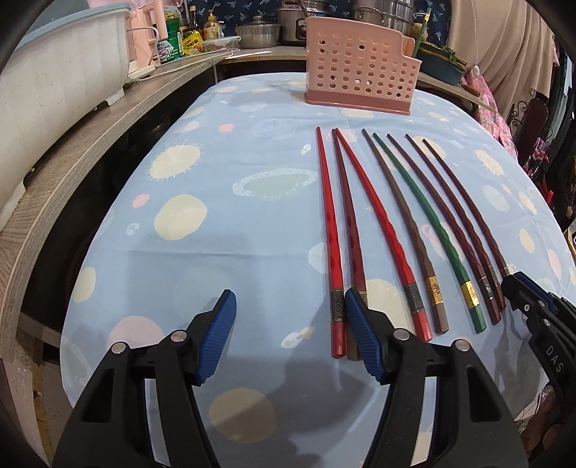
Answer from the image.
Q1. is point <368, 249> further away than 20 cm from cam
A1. no

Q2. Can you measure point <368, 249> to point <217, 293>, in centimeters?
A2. 10.5 cm

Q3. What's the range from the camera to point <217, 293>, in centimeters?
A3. 12.9 cm

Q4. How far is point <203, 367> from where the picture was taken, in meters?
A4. 0.066 m

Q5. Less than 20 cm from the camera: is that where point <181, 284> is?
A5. yes

